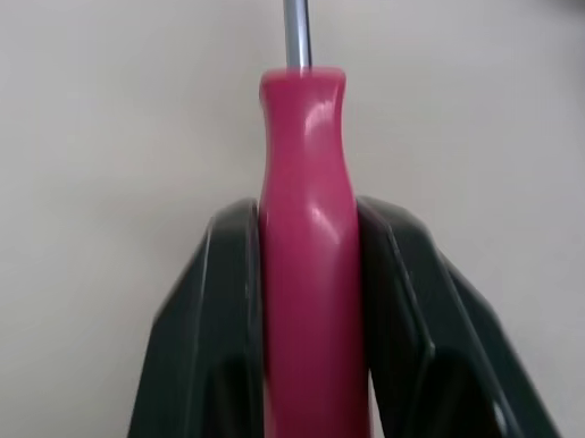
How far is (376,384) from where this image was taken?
0.236ft

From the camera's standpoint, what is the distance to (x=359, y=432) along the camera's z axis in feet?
0.236

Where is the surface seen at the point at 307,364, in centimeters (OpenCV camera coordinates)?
(0.2, 2.4, 7.2)

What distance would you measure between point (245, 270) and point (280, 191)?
0.023 metres

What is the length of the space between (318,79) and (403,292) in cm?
4.8

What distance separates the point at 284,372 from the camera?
72 millimetres

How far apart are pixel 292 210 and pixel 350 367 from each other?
0.029 meters

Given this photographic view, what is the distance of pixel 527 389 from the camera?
0.057 m

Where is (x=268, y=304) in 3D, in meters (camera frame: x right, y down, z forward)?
(-0.004, 0.015, 0.076)

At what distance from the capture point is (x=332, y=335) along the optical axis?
7.3 cm

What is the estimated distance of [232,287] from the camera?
0.063m

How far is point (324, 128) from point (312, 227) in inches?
0.86

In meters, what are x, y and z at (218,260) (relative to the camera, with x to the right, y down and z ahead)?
(-0.011, 0.006, 0.067)

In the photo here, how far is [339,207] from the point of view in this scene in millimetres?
81

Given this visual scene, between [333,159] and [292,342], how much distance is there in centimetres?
3.5

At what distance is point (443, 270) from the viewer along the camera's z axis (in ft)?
0.213

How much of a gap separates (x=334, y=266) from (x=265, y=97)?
0.040 meters

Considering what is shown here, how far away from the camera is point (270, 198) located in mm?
85
